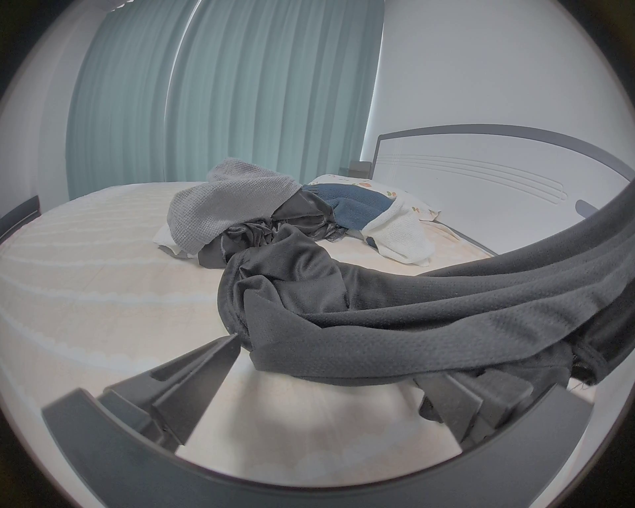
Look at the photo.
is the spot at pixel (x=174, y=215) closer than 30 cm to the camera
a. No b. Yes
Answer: b
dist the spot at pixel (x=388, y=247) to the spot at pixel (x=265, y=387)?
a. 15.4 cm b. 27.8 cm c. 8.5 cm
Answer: b
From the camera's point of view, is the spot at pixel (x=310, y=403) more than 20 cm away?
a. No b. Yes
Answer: a
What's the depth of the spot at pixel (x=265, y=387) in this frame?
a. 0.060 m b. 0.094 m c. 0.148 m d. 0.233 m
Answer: b
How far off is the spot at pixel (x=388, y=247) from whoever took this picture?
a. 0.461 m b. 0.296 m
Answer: b
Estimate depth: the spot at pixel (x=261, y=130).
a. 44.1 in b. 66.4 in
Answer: a
